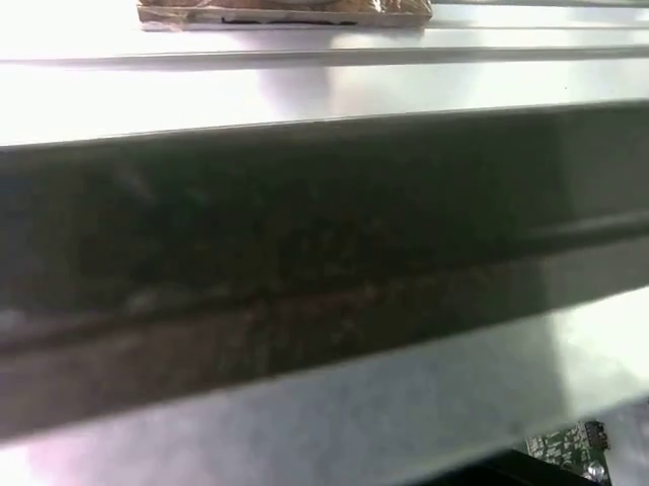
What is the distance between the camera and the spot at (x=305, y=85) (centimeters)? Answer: 21.2 cm
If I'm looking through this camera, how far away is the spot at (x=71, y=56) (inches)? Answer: 7.2 in
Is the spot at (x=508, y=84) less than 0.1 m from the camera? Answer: no
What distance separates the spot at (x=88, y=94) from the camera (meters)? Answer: 0.183 m
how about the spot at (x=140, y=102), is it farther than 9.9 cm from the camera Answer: yes
